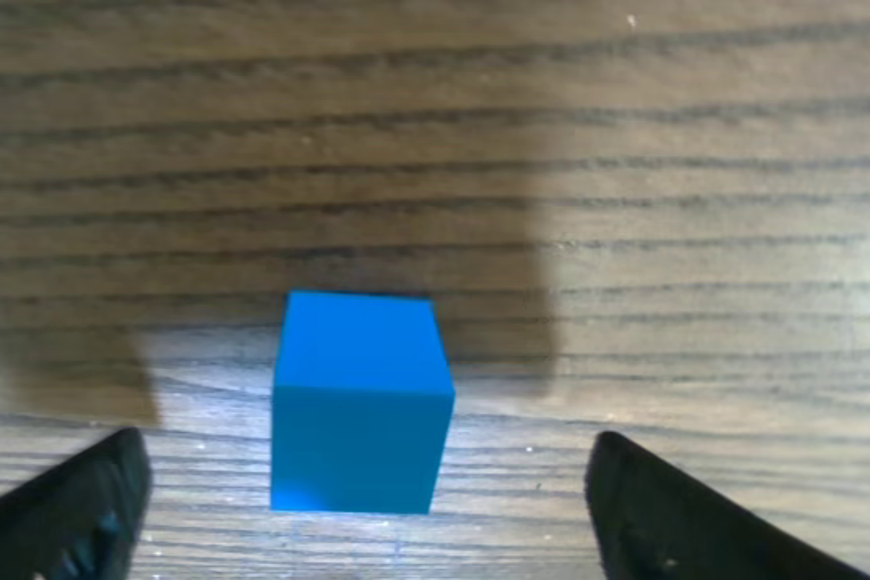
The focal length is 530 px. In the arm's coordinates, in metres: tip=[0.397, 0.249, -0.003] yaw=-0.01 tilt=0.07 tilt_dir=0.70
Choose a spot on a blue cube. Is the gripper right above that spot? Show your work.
Blue cube: at (361, 401)
Where the gripper would land: (368, 457)
Offset right in the picture ≈ -0.002 m
Offset up in the picture ≈ 0.023 m
Picture right, in the arm's axes = (cos(yaw), sin(yaw)) = (cos(-0.01), sin(-0.01)) = (1.000, -0.010)
Picture up, in the arm's axes = (-sin(yaw), cos(yaw)) = (0.010, 1.000)
Move = offset right × picture right + offset up × picture up = -0.002 × (1.000, -0.010) + 0.023 × (0.010, 1.000) = (-0.002, 0.023) m
Target = tip + move = (0.397, 0.249) + (-0.002, 0.023) = (0.395, 0.272) m
Length of the move = √((-0.002)² + 0.023²) = 0.023 m
Lined up (within 0.02 m)? 0.023 ≥ 0.02, so no
